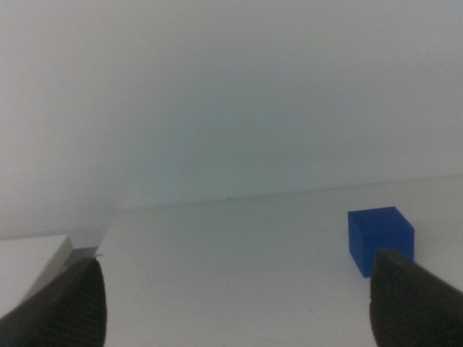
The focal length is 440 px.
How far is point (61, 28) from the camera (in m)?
0.584
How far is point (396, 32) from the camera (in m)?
0.573
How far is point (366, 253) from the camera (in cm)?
43.9
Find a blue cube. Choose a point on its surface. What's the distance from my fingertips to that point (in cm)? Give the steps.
Where the fingertips would meet: pixel (242, 280), depth ≈ 11.9 cm
Blue cube: pixel (381, 230), depth ≈ 43.3 cm
Ahead = object depth - fingertip depth = 43.3 - 11.9 = 31.4 cm
Right of the fingertips ≈ 14.8 cm
Down from the fingertips ≈ 2.6 cm
Distance = sqrt(ahead^2 + right^2 + down^2) = sqrt(31.4^2 + 14.8^2 + 2.6^2) = 34.8 cm
